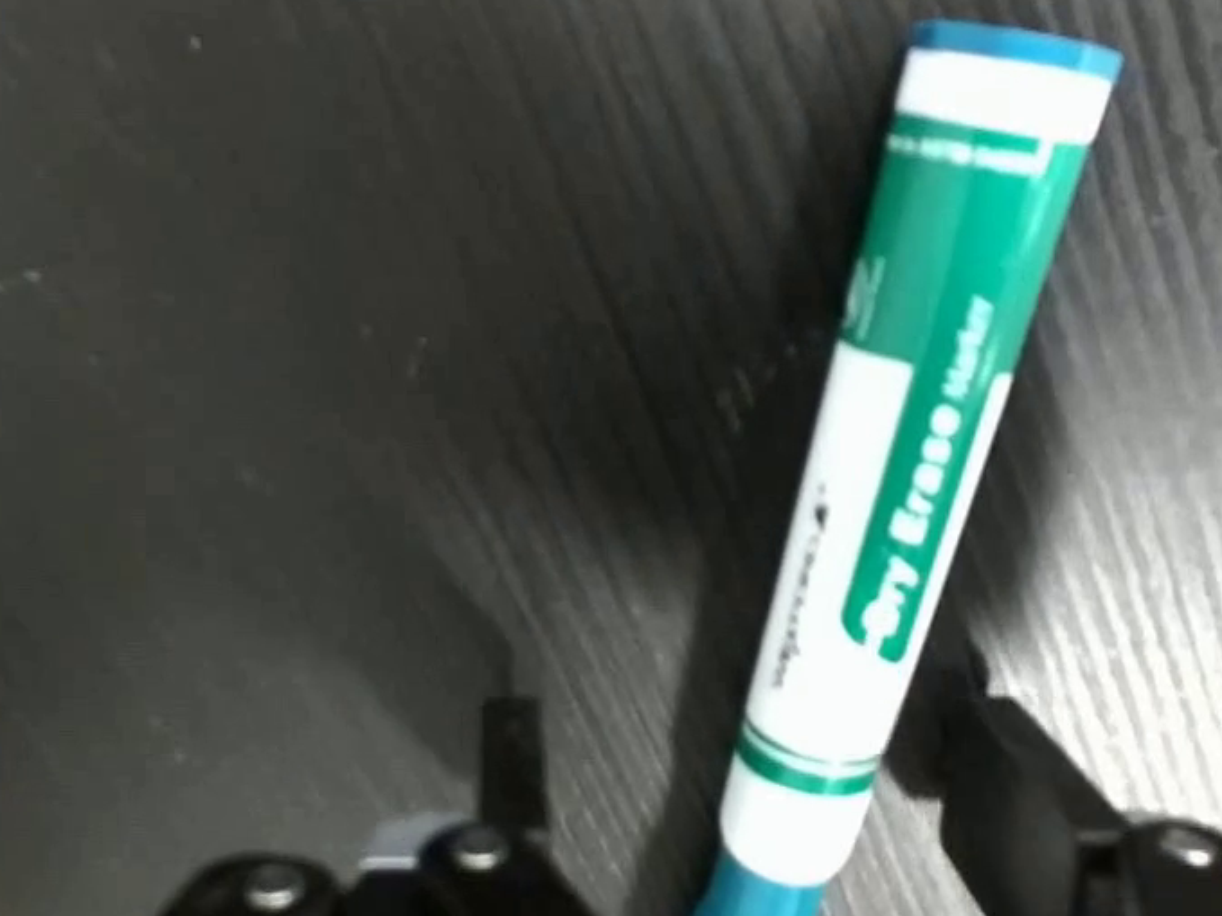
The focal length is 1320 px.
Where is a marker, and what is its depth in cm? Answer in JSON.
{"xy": [1006, 87], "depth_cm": 12.1}
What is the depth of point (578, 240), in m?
0.143
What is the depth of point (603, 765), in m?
0.169
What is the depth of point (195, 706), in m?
0.169
